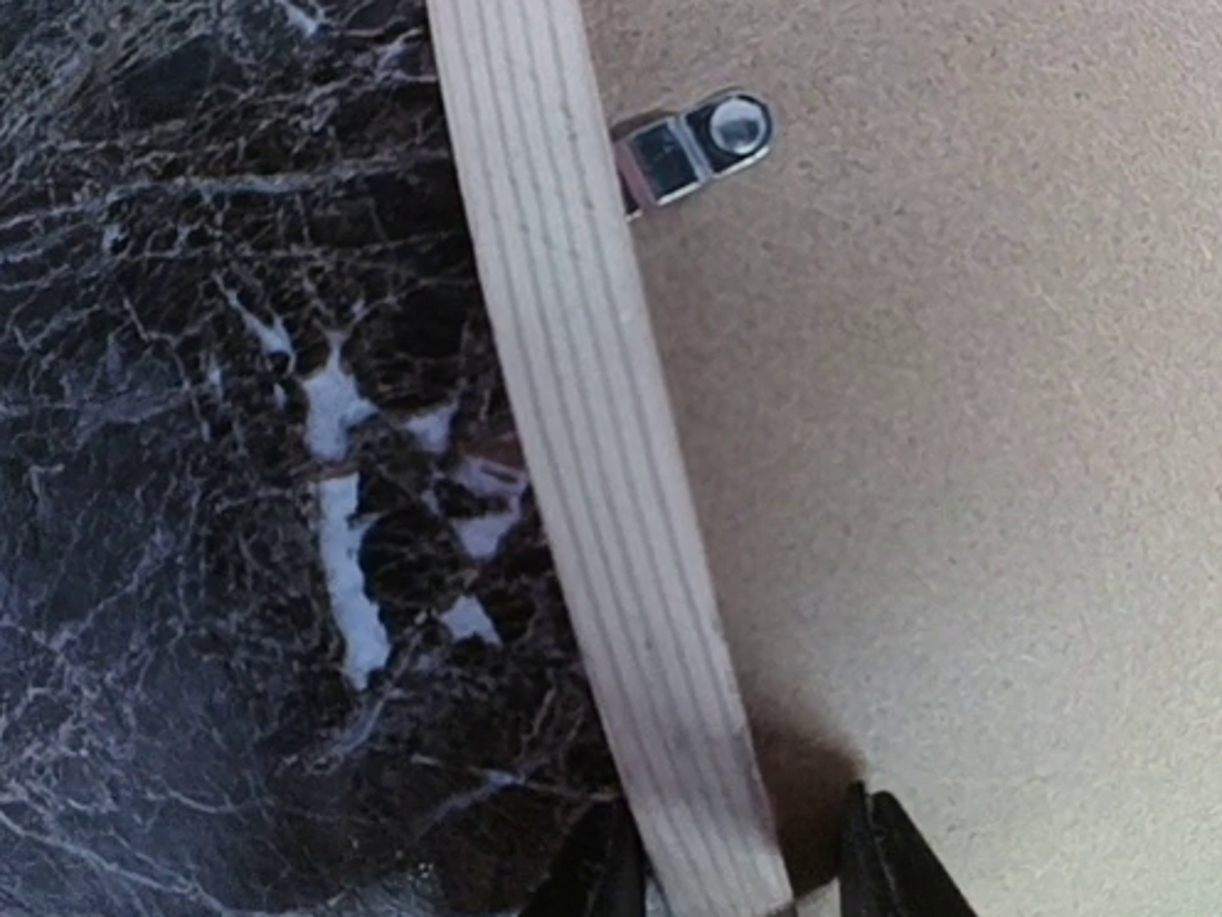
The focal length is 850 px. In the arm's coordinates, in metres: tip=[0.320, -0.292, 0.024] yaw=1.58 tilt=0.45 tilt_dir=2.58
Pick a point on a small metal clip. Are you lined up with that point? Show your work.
Small metal clip: pixel (671, 154)
Going straight down, the gripper lands at: (742, 833)
Error right in the image ≈ -0.006 m
Error up in the image ≈ 0.079 m
Image right, in the arm's axes = (cos(yaw), sin(yaw)) = (cos(1.58), sin(1.58)) = (-0.009, 1.000)
Image up, in the arm's axes = (-sin(yaw), cos(yaw)) = (-1.000, -0.009)
Move = error right × image right + error up × image up = -0.006 × (-0.009, 1.000) + 0.079 × (-1.000, -0.009) = (-0.079, -0.007) m
Target = tip + move = (0.320, -0.292) + (-0.079, -0.007) = (0.241, -0.299) m
Distance to move = √((-0.079)² + (-0.007)²) = 0.079 m
Lined up (within 0.02 m)? 0.079 ≥ 0.02, so no
